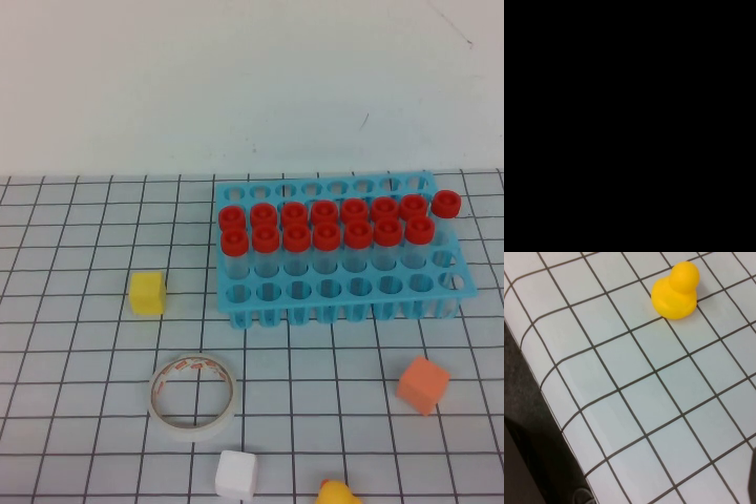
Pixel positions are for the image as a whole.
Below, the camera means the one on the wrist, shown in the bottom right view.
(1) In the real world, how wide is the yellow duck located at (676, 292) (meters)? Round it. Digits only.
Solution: 0.04
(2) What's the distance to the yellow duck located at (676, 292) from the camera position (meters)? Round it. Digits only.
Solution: 0.31
